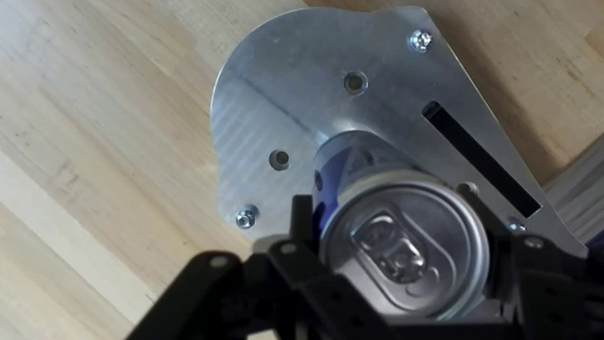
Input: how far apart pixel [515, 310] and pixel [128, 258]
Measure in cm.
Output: ~31.4 centimetres
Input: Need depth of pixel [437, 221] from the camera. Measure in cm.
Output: ~14.1 centimetres
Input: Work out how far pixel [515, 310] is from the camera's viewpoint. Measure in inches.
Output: ~3.9 inches
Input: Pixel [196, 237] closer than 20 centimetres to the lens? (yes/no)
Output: No
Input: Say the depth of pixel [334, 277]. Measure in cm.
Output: ~10.4 centimetres
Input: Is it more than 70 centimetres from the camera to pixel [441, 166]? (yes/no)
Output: No
